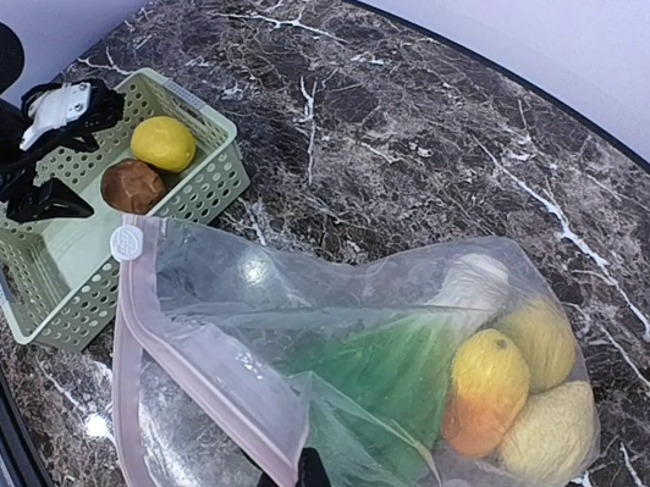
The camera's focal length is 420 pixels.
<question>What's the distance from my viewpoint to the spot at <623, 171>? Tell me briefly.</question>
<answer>387 millimetres or so.</answer>
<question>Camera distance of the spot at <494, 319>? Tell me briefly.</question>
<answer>Roughly 285 millimetres.</answer>
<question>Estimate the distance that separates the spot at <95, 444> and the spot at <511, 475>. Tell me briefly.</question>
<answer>roughly 373 millimetres</answer>
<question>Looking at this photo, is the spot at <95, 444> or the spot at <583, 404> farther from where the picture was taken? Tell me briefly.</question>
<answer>It's the spot at <95, 444>.</answer>
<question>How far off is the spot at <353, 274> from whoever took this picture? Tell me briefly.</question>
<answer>370 millimetres from the camera.</answer>
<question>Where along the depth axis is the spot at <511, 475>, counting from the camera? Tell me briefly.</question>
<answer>Somewhere near 242 millimetres.</answer>
